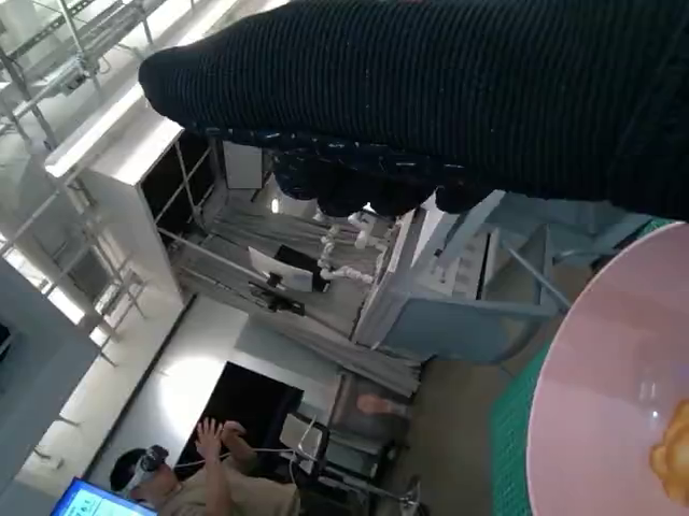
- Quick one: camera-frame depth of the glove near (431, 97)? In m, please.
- 0.07 meters
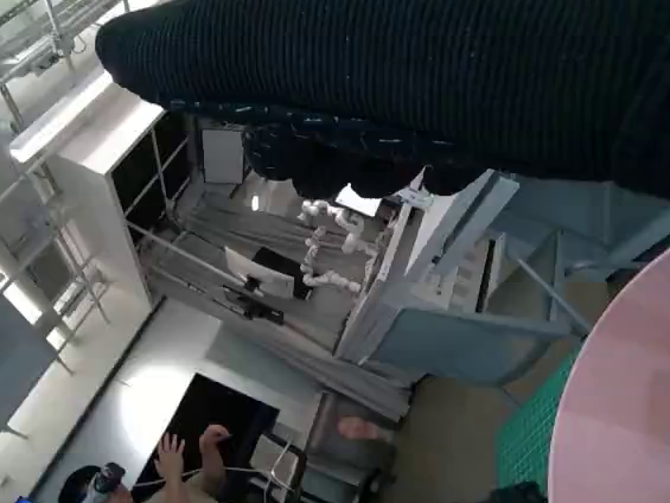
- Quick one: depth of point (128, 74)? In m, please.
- 0.08 meters
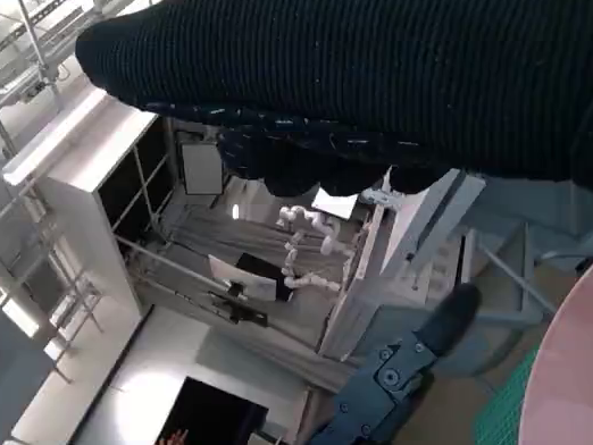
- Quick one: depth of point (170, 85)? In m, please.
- 0.08 meters
